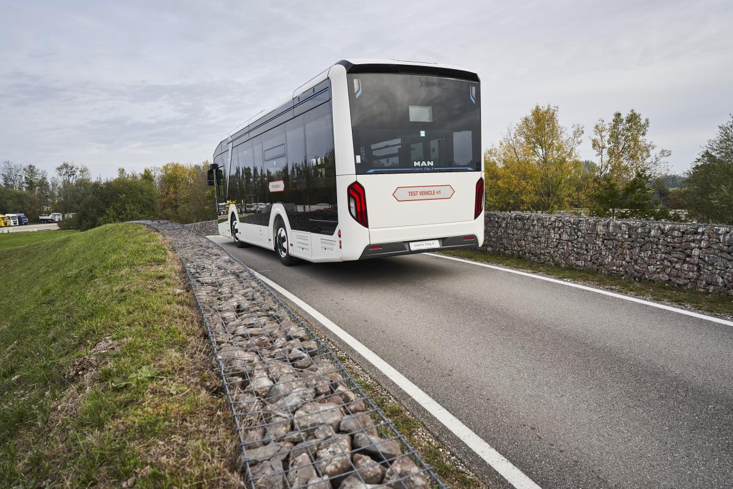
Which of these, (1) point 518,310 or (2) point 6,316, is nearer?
(1) point 518,310

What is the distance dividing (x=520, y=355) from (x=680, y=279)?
4322 millimetres

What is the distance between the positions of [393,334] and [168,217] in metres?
68.2

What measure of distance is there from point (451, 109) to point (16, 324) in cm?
954

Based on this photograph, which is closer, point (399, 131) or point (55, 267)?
point (399, 131)

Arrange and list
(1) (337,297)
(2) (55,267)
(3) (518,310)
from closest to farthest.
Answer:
(3) (518,310) → (1) (337,297) → (2) (55,267)

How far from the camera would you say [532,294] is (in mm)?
6699

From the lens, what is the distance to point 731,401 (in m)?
3.38

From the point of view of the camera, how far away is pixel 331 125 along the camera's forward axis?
23.0ft

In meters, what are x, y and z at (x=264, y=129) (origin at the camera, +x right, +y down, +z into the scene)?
(-2.54, -2.86, 10.34)

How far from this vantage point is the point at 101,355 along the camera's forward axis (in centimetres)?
410

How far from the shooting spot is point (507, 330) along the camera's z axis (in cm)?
509

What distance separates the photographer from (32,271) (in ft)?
54.5

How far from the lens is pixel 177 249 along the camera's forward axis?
10367mm

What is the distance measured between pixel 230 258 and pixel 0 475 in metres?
5.74

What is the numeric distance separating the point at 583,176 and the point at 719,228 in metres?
37.3

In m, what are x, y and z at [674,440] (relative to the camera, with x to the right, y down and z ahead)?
(2.16, 1.37, 2.91)

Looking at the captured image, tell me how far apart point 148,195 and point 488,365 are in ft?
176

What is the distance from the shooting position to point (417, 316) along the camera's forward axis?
5801 mm

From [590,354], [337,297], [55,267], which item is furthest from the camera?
[55,267]

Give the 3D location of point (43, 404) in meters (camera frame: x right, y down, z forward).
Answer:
(-3.00, 1.49, 3.87)

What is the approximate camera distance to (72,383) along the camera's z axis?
3.92 metres
